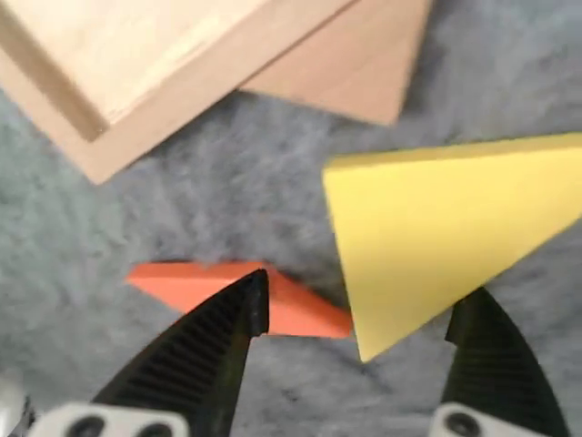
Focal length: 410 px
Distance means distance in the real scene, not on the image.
Could you work out the distance between point 130,266 and point 66,112? Reply in plain English.
=> Around 5.9 centimeters.
How far into the scene is point 156,203, counting from the camera? Reply in plain English.
=> Around 12.8 centimeters.
Point 274,106 is how far from the camera? Reply in plain English.
=> 10.2 centimeters, roughly.
What's the as-the-crow-flies distance from point 421,258 to point 156,203? Reply in plain English.
=> Around 8.0 centimeters.
